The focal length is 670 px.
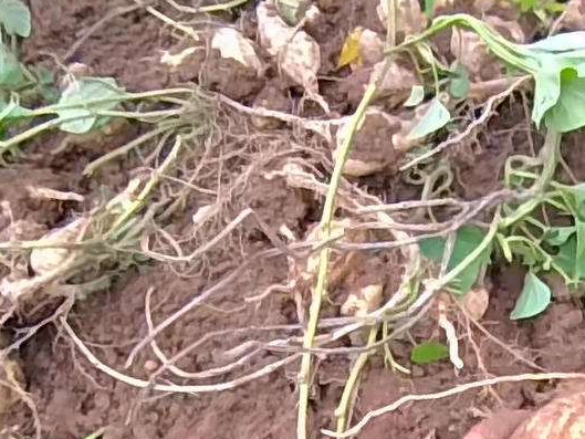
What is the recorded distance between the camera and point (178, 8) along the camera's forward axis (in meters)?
0.840

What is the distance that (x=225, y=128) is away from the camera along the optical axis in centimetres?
65.8

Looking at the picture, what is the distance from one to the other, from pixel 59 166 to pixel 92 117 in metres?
0.113

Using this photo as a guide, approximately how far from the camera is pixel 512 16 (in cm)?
56.1

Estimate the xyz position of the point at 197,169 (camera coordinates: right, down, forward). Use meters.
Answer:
(-0.093, -0.048, 0.665)

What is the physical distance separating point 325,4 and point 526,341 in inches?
17.06

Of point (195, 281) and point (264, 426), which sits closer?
point (264, 426)

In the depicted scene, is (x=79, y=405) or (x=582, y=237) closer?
(x=582, y=237)

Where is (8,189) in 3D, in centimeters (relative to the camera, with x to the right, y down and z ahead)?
(-27.1, -2.8, 65.8)

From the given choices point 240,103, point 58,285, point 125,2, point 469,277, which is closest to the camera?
point 469,277

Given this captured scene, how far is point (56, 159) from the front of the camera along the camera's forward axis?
28.69 inches

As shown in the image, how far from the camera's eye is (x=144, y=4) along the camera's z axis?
83.7 centimetres

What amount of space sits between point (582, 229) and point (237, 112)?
13.27 inches

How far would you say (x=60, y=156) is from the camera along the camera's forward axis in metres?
0.727

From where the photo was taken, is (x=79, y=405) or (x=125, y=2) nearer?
(x=79, y=405)

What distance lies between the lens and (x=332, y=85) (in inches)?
26.99

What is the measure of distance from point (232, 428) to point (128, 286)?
15.6cm

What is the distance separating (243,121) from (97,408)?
0.298m

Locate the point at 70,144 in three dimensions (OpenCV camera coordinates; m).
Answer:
(-0.234, -0.078, 0.725)

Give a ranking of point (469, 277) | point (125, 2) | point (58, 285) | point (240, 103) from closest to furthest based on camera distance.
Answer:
1. point (469, 277)
2. point (58, 285)
3. point (240, 103)
4. point (125, 2)

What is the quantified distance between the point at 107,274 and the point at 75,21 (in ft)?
1.206

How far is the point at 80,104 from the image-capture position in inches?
25.66

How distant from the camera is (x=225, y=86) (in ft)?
2.102
